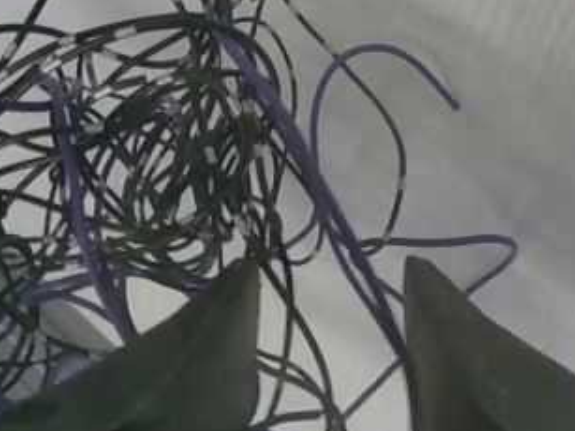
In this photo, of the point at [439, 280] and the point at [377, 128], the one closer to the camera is the point at [439, 280].
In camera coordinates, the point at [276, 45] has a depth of 223 mm.
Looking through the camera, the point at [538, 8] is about 176 mm away.
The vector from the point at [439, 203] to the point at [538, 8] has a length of 57 mm.
